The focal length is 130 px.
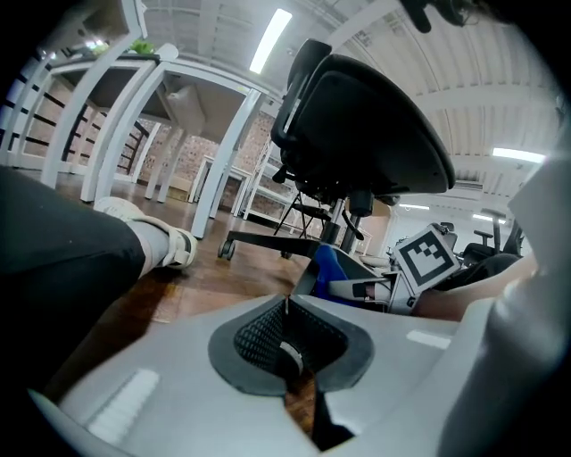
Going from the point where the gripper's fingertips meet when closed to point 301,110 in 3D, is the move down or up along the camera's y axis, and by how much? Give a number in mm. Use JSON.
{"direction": "up", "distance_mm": 332}

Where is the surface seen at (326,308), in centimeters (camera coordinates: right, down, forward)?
(2.6, 5.3, 7.9)

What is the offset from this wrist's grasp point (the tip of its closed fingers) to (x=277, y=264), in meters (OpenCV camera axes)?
(-0.046, 0.108, 0.472)

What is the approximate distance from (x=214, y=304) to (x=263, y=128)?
11.281ft

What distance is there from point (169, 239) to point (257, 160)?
2.961 m

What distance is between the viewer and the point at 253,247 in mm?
729

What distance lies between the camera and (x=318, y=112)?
22.7 centimetres

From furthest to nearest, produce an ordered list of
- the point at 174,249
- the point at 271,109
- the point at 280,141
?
the point at 271,109 → the point at 280,141 → the point at 174,249

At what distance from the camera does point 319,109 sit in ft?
0.718

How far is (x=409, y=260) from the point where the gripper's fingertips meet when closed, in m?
0.140

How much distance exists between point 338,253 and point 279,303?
0.347m

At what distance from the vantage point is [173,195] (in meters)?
1.543

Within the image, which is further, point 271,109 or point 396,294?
point 271,109

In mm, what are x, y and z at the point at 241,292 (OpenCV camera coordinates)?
(-105, 152, 293)

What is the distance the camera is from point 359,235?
0.536 meters

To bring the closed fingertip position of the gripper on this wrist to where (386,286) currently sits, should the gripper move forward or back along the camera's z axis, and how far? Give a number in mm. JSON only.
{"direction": "forward", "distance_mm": 30}

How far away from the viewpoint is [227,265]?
0.401 meters

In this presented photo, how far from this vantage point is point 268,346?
0.262 ft

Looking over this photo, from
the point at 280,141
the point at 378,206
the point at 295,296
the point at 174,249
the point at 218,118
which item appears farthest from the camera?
the point at 378,206

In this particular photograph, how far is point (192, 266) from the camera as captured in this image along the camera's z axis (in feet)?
1.005

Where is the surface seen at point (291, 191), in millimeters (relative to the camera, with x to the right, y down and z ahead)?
(130, -865, 3092)

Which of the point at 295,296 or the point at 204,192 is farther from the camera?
the point at 204,192

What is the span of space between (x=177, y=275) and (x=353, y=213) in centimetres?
46.7

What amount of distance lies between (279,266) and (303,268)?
0.524 ft

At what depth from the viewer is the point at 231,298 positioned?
0.841ft

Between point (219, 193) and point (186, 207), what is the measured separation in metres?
0.447
